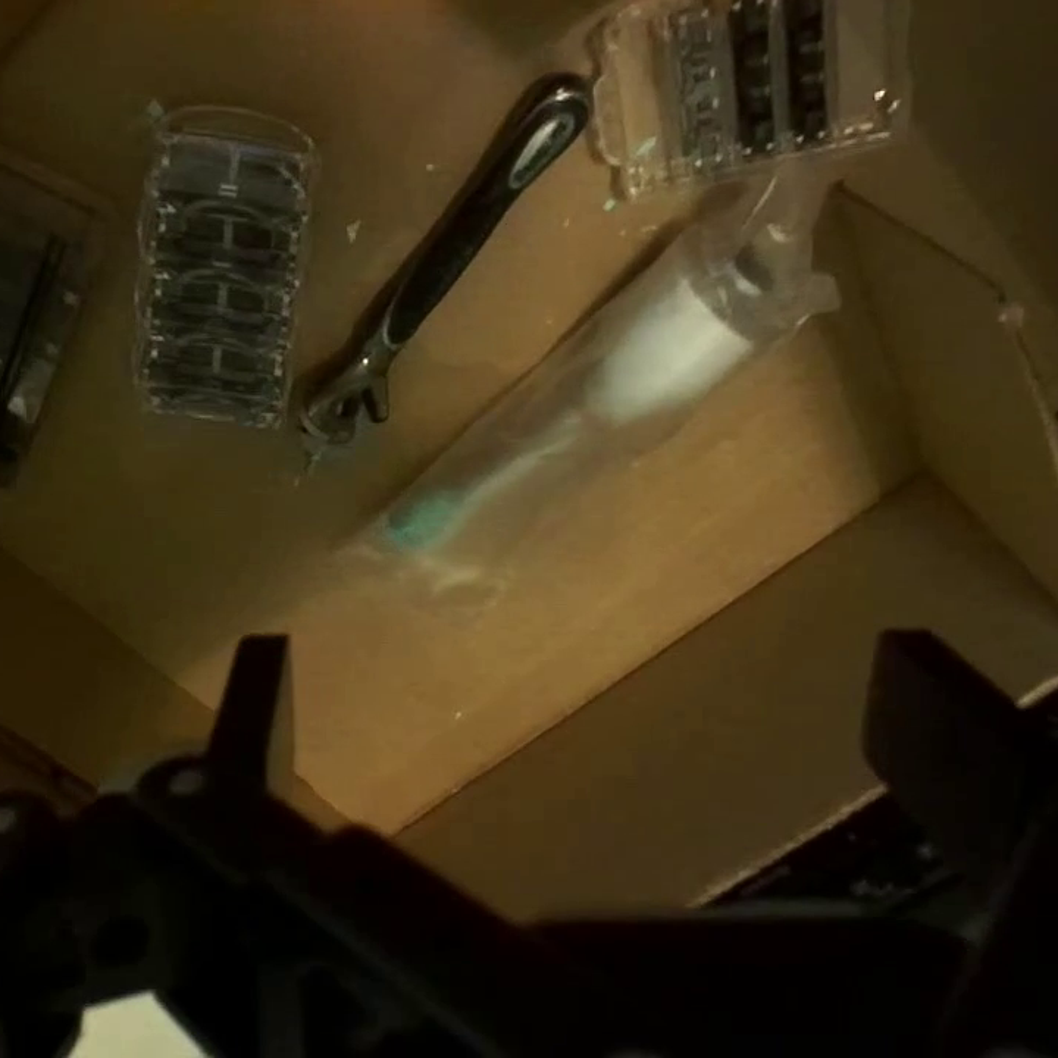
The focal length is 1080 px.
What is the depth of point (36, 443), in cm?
34.6
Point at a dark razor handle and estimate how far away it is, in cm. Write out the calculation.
Location: (453, 244)
Opposite edges: (324, 440), (582, 81)
Apparent size = √((582 - 324)² + (440 - 81)²) = 442 px
Real size ≈ 12.3 cm
Depth = focal length × real size / apparent size = 1080 × 12.3 / 442 = 30.1 cm
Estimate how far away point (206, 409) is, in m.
0.325
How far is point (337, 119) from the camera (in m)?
0.300
